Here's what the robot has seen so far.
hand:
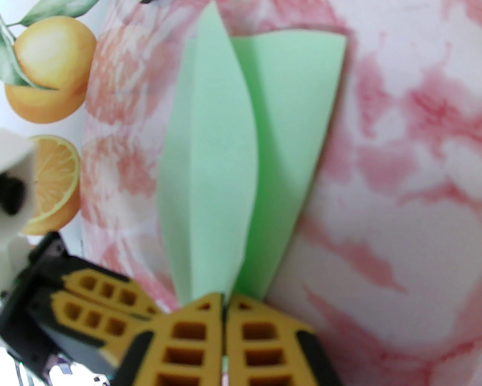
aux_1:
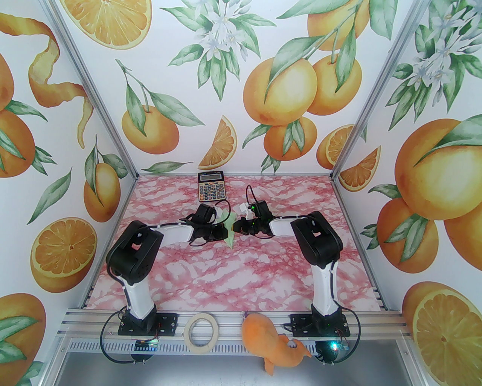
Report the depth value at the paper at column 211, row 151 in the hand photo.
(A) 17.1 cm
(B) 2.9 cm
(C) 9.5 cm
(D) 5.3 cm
C
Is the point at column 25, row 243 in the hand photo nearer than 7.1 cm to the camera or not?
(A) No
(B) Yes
A
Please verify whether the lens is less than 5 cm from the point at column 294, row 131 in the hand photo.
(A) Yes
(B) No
B
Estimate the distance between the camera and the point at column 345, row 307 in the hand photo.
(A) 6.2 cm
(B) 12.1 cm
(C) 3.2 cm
A
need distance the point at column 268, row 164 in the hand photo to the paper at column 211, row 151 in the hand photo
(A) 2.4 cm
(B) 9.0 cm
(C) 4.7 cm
A
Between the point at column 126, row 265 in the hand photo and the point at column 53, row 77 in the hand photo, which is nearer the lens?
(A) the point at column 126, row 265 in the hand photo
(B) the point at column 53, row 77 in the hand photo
A
